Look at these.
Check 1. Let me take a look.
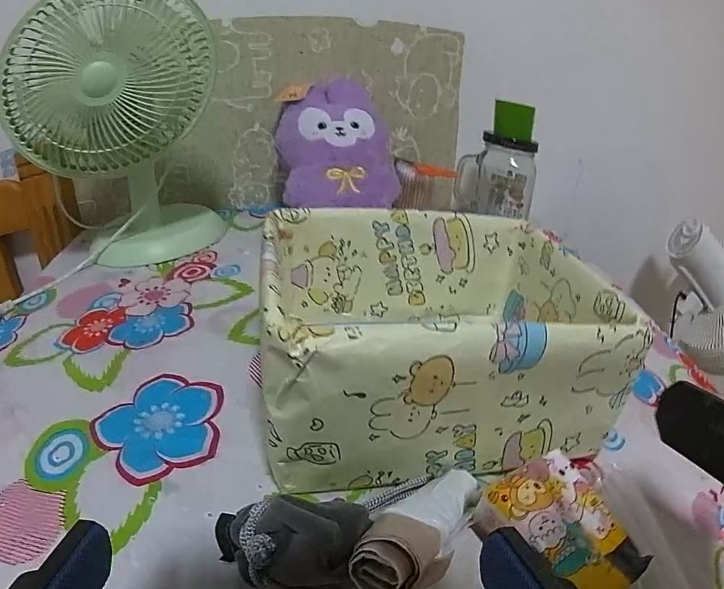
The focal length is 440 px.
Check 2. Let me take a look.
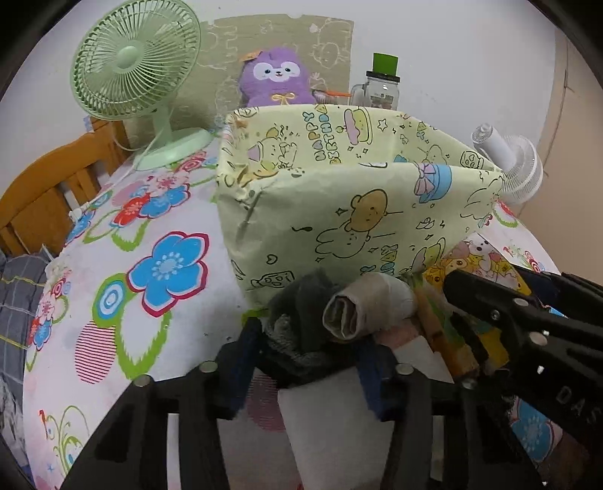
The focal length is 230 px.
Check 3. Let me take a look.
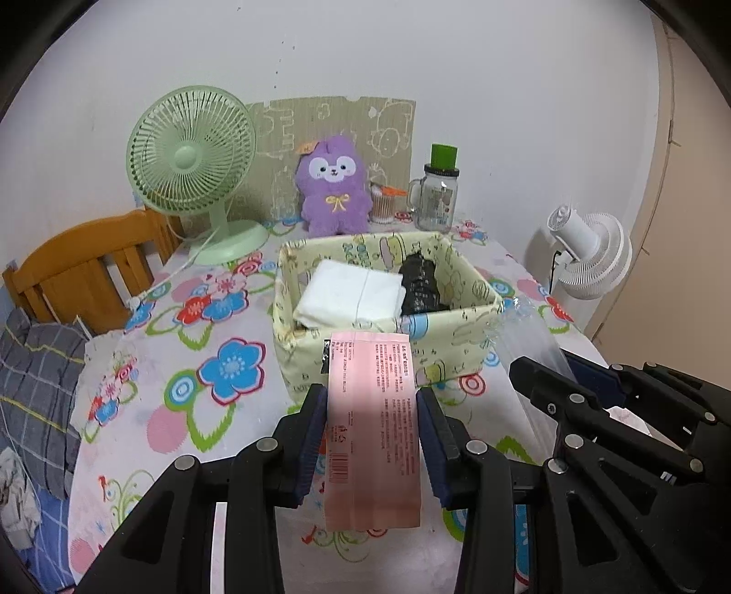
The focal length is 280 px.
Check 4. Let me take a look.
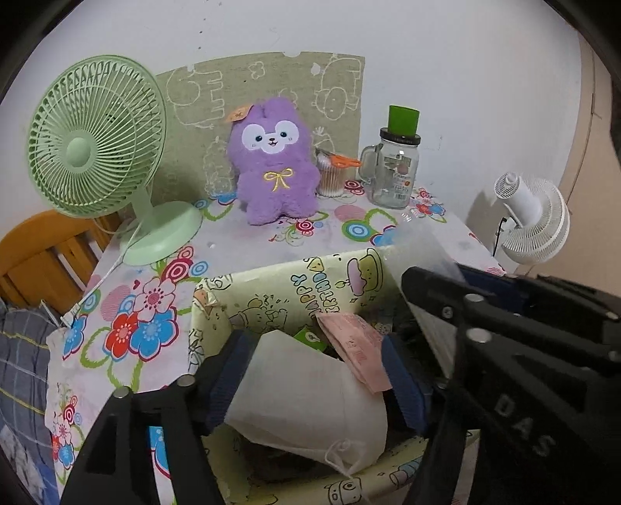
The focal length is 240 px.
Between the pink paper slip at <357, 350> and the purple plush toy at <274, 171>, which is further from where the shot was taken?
purple plush toy
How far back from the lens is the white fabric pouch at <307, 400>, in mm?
111
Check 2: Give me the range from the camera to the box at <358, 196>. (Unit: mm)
89
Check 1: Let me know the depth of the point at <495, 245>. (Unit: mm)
321
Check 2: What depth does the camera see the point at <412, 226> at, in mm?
118
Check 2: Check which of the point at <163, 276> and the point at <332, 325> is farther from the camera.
point at <163, 276>
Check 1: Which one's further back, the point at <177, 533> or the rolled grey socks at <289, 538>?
point at <177, 533>
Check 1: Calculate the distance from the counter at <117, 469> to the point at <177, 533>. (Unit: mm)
58
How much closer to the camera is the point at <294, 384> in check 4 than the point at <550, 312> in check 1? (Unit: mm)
161
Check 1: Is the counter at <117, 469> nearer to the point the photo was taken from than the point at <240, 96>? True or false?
true
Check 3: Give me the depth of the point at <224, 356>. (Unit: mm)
296
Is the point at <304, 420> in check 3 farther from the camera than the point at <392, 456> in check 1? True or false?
false
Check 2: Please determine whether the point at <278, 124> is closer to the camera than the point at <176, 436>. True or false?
false
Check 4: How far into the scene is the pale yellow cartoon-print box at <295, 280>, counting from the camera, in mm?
173
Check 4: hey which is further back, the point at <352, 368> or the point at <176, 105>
point at <176, 105>
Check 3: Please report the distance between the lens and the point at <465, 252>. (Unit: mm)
501
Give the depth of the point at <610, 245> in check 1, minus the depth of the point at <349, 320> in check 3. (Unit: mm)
518
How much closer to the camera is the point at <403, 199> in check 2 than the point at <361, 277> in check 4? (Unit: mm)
93
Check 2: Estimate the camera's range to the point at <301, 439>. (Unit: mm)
84
